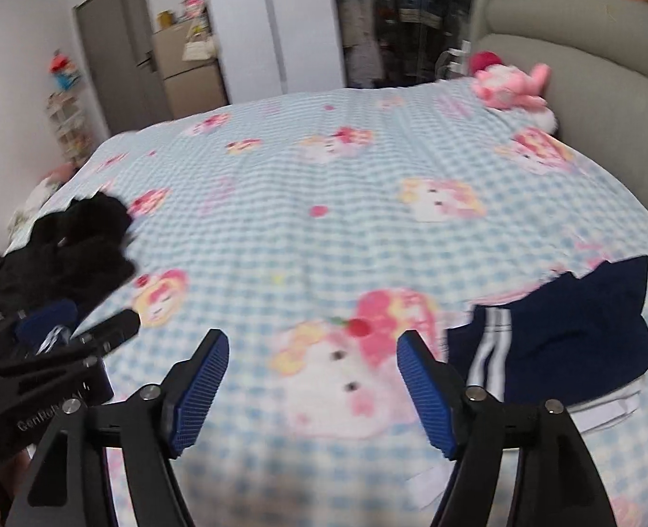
Q1. Looking at this photo, is the spot at column 317, row 455 farther from the camera than the spot at column 527, row 180?
A1. no

Q2. Camera distance of the spot at column 218, row 430 in cm? Number only.
A2. 25.6

Q3. depth of the spot at column 183, row 349
I need it in cm. Number only.
A3. 33.1

